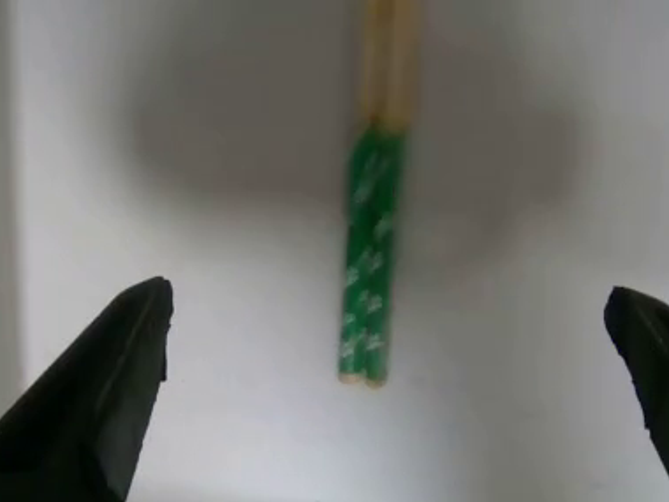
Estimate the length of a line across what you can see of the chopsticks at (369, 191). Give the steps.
Physical span ≈ 1.5 cm
Edges: (346, 189), (400, 194)
Span in pixels = √((400 - 346)² + (194 - 189)²) = 54 px
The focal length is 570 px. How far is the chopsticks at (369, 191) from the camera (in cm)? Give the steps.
Depth = focal length · physical span / span in pixels = 570 · 1.5 / 54 = 15.8 cm
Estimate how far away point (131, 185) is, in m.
0.162
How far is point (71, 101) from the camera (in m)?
0.154
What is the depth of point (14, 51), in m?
0.149
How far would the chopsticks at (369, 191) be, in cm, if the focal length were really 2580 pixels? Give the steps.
Depth = focal length · physical span / span in pixels = 2580 · 1.5 / 54 = 71.7 cm
